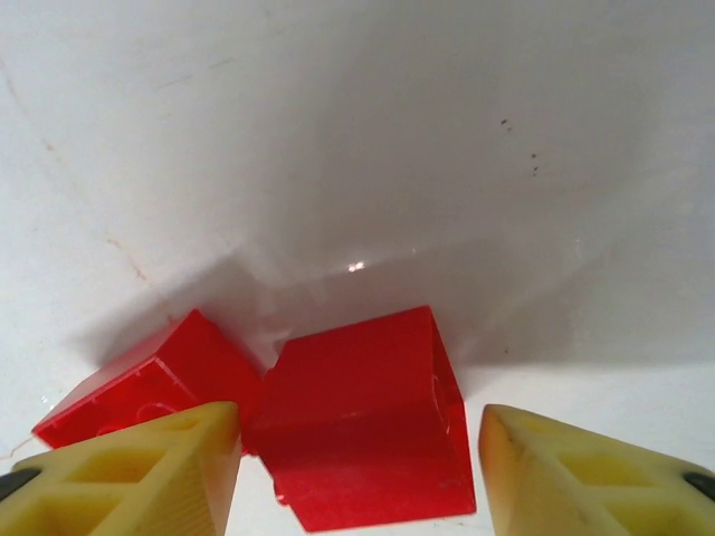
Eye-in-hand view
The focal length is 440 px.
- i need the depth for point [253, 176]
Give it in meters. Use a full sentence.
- In this image, the depth of point [253, 176] is roughly 0.094m.
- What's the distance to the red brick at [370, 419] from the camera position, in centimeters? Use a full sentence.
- The red brick at [370, 419] sits 7.9cm from the camera.
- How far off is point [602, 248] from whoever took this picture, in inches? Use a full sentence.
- From the viewpoint of this photo, point [602, 248] is 3.6in away.
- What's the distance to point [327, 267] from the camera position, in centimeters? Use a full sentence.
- From the viewpoint of this photo, point [327, 267] is 10.1cm away.
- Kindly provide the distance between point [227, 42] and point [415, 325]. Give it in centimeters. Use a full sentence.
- A string stretched from point [227, 42] to point [415, 325] would measure 6.9cm.
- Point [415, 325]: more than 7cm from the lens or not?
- Yep.
